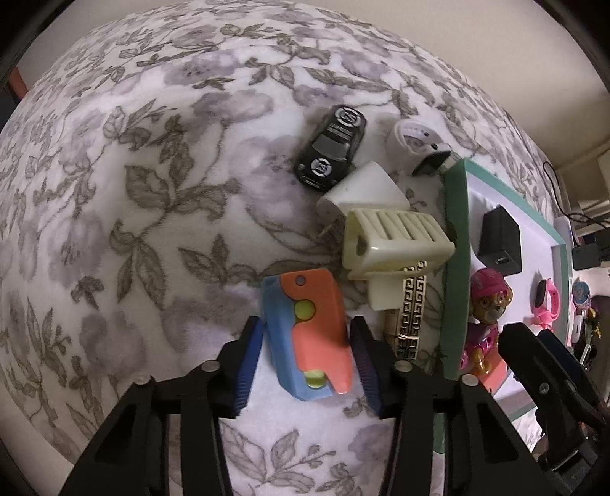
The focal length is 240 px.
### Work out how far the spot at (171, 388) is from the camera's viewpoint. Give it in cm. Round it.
7 centimeters

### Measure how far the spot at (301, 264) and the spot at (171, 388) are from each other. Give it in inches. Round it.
4 inches

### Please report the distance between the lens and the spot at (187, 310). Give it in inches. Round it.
5 inches

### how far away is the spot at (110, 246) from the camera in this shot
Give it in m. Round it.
0.12 meters

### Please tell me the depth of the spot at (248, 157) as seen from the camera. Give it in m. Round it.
0.14 meters

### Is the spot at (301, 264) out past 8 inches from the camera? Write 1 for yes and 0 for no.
0

